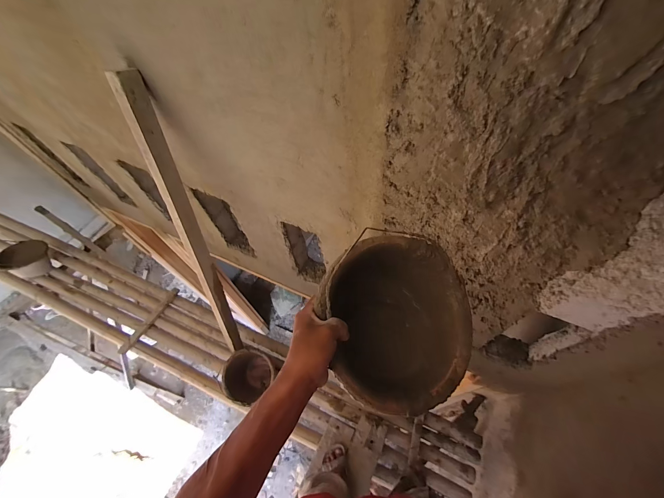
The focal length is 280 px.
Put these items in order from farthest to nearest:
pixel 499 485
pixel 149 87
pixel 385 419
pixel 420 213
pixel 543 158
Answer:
pixel 385 419, pixel 499 485, pixel 149 87, pixel 420 213, pixel 543 158

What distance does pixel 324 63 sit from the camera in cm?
44.7

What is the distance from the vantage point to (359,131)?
1.687 feet

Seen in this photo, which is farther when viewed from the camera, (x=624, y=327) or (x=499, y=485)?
(x=499, y=485)

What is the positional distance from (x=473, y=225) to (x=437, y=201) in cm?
8.8

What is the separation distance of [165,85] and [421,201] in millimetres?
661

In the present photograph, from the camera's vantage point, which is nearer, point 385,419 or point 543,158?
point 543,158

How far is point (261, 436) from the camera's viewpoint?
1.037ft

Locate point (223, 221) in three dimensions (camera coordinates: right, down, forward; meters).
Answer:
(-0.510, -0.131, 1.322)

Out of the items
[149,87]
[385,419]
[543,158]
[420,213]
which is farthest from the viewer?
[385,419]

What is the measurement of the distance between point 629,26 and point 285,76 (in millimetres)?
442

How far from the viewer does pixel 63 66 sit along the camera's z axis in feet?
2.77

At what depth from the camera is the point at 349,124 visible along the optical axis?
512mm

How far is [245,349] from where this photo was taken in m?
1.40

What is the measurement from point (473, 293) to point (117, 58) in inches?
42.64

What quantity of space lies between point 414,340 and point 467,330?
0.308 ft

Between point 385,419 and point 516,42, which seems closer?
point 516,42

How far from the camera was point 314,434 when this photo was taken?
139.5 cm

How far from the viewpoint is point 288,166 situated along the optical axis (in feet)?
2.30

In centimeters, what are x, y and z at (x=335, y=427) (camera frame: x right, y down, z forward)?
(1.9, 82.7, 130.3)

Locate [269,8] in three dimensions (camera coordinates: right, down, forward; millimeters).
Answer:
(-93, -358, 418)

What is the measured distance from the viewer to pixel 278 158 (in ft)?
2.28

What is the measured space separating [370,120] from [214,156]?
0.55m
